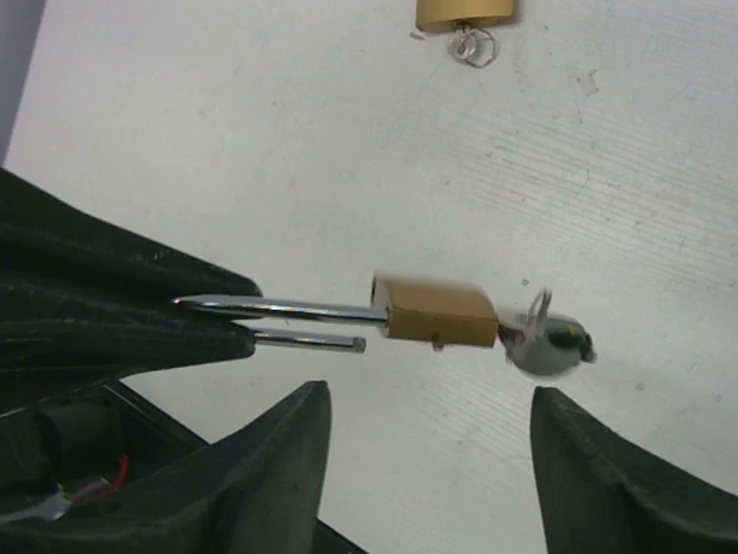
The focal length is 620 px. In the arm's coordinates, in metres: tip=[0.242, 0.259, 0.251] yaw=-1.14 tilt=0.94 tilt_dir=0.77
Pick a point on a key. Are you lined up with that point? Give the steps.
Key: pixel (548, 343)
Where the gripper would land if lowered straight down: (600, 346)
Gap right in the picture ≈ 0.022 m (measured in the arm's xy plane; from this camera angle, the point appears left of the landing spot)
Gap up in the picture ≈ 0.012 m
Picture right, in the arm's axes = (cos(yaw), sin(yaw)) = (cos(-1.14), sin(-1.14)) = (0.418, -0.909)
Picture up, in the arm's axes = (-sin(yaw), cos(yaw)) = (0.909, 0.418)
Move = gap right × picture right + gap up × picture up = 0.022 × (0.418, -0.909) + 0.012 × (0.909, 0.418) = (0.020, -0.015) m
Goal = tip + move = (0.242, 0.259) + (0.020, -0.015) = (0.262, 0.244) m
Length of the move = √(0.020² + (-0.015)²) = 0.025 m
Lined up (within 0.02 m)? 0.025 ≥ 0.02, so no
